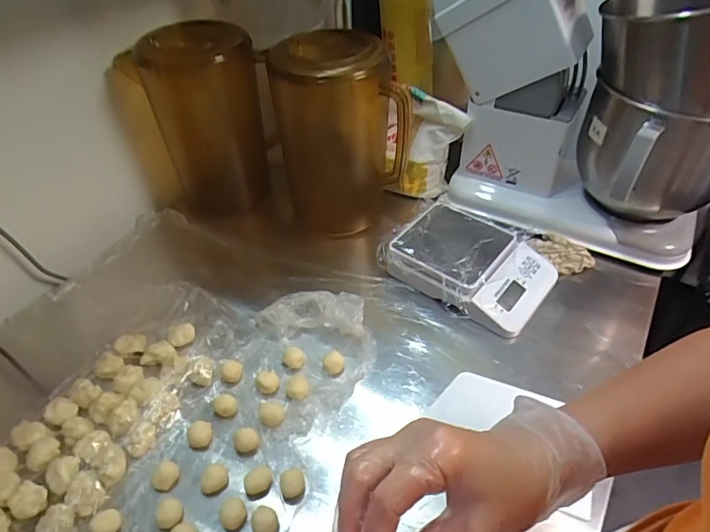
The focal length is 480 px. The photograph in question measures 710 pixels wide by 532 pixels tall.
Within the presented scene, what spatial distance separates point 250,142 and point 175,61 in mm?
226

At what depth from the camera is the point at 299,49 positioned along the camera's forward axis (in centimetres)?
72.4

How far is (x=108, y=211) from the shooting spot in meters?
1.18

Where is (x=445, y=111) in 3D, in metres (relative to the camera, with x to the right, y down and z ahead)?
(0.152, -0.261, 0.810)

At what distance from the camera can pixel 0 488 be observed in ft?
1.70

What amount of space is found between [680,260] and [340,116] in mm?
584

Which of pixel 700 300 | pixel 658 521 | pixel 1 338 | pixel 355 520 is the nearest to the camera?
pixel 355 520

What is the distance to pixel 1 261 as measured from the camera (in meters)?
0.74

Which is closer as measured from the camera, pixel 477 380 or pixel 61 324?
pixel 477 380

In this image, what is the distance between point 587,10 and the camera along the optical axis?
713 millimetres

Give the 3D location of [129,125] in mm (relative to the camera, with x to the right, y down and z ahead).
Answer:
(-441, -274, 927)

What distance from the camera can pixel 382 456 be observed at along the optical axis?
0.26m

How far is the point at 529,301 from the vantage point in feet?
2.30

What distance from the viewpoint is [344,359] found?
2.091 feet

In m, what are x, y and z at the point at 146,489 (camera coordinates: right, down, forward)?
(-0.230, 0.247, 0.523)

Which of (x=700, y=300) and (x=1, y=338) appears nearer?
(x=1, y=338)

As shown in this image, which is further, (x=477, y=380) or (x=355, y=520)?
(x=477, y=380)

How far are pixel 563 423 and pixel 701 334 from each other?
6.29 inches

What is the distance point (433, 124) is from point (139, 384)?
2.020ft

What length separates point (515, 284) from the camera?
71.1 centimetres

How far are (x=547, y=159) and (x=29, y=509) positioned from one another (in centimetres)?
84.5

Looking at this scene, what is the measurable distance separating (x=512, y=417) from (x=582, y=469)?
4.7 cm

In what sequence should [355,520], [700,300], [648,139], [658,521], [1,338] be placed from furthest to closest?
[700,300], [1,338], [648,139], [658,521], [355,520]
